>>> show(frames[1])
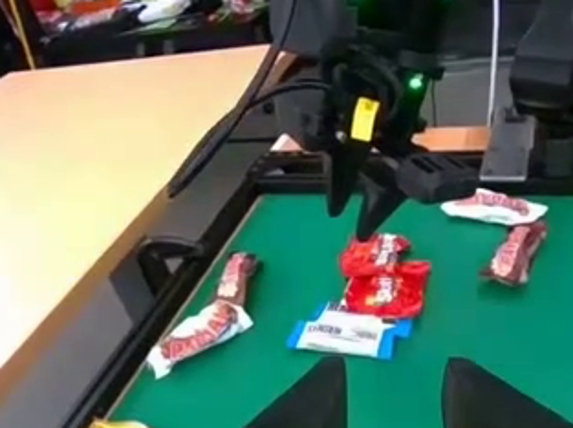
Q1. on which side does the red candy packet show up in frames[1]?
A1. right

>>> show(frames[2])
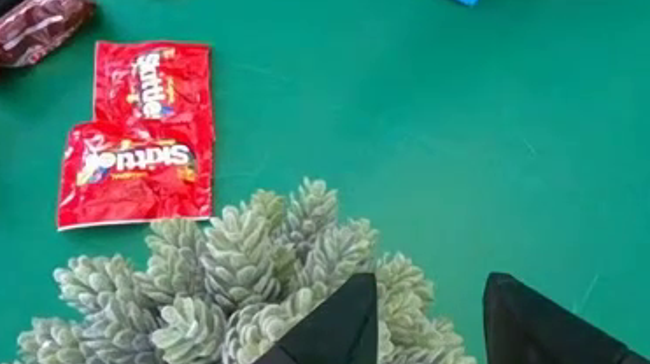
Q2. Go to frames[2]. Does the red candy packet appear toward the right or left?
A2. left

